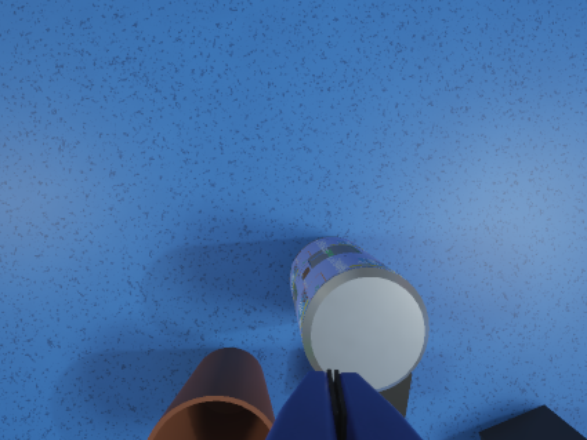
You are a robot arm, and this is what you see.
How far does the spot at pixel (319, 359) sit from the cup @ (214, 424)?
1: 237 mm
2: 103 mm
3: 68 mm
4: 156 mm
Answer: 4: 156 mm
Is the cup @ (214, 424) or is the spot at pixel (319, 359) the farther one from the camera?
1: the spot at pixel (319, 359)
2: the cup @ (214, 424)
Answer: 2: the cup @ (214, 424)
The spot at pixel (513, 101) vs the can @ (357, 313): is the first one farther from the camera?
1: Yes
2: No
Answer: 1: Yes
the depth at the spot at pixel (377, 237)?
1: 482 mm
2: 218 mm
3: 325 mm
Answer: 3: 325 mm
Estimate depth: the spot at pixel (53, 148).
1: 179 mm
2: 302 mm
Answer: 2: 302 mm
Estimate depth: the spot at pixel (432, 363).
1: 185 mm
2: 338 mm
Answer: 2: 338 mm
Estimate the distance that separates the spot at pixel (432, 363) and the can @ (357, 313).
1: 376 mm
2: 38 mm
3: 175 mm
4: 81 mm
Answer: 3: 175 mm
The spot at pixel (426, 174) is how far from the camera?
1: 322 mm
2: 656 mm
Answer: 1: 322 mm
